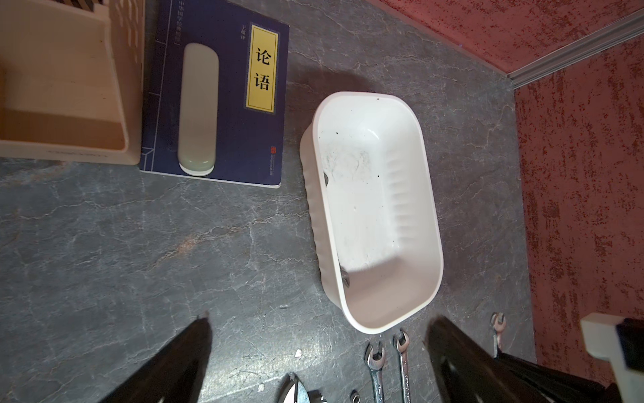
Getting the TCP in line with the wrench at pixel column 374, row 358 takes 8 centimetres to the right and 24 centimetres down.
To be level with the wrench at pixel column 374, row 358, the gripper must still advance 12 centimetres.
